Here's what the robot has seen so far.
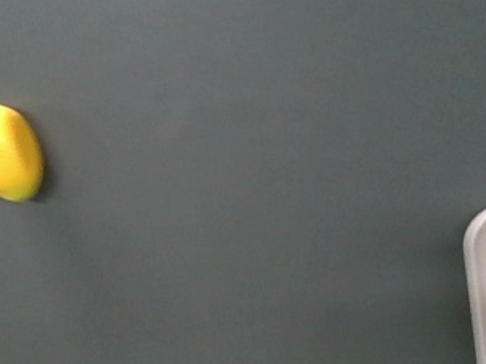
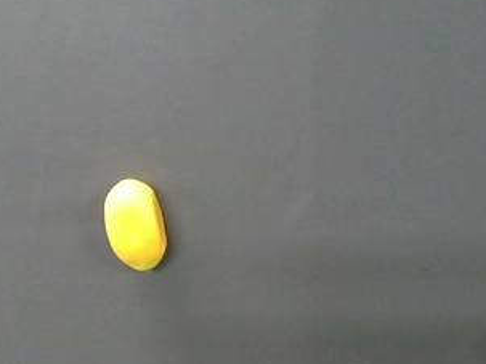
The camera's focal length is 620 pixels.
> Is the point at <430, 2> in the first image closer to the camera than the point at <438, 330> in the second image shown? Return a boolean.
True
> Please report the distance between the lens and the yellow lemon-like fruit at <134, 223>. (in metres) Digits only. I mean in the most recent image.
0.547
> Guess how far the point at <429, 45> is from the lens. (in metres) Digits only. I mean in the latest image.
0.567
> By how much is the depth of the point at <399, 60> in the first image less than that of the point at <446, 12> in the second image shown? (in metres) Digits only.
0.085
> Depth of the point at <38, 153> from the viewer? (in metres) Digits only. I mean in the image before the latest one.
0.523
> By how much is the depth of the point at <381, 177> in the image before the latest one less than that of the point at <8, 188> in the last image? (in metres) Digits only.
0.078
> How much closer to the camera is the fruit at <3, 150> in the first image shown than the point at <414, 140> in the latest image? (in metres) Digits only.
0.077
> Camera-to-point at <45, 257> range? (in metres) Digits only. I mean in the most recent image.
0.586
